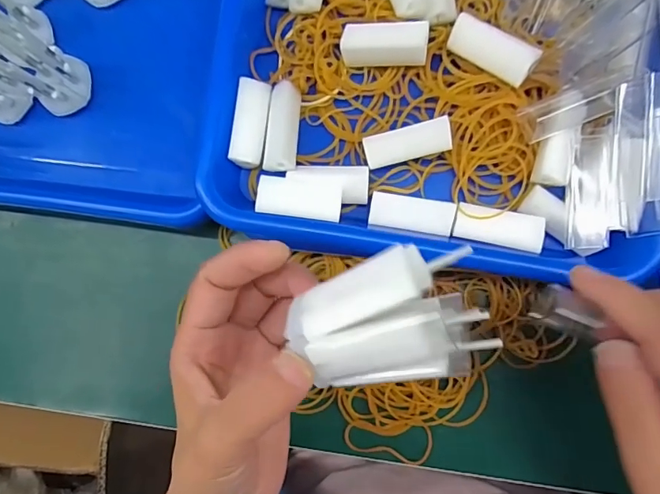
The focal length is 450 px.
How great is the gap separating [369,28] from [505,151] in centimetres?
9.8

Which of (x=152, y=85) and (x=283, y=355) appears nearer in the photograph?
(x=283, y=355)

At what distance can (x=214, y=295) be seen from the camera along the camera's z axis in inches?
7.85

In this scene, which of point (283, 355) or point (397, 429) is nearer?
point (283, 355)

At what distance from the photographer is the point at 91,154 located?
1.073 ft

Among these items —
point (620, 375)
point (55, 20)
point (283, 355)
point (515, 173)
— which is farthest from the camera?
point (55, 20)

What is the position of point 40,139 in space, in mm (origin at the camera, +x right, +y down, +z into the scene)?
(-205, -74, 325)

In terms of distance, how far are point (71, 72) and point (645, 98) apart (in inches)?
12.98

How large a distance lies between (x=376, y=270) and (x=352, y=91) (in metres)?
0.141

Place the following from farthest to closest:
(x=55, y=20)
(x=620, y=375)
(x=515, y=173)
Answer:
(x=55, y=20)
(x=515, y=173)
(x=620, y=375)

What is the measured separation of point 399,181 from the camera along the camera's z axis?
26.3 cm

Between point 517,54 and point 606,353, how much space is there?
0.152 metres

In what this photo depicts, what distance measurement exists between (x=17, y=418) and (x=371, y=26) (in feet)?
1.802

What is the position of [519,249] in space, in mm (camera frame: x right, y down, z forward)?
(99, 3, 241)

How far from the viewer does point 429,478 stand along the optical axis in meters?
0.305

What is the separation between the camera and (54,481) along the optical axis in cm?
64.5

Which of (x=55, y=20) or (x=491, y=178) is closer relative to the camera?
(x=491, y=178)

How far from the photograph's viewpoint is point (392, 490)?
0.298 meters

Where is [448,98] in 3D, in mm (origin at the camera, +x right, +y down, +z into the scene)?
(64, -79, 258)

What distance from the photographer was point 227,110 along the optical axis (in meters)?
0.258

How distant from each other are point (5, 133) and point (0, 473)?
19.88 inches

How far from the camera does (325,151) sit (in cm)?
26.8

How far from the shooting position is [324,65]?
26.3 cm
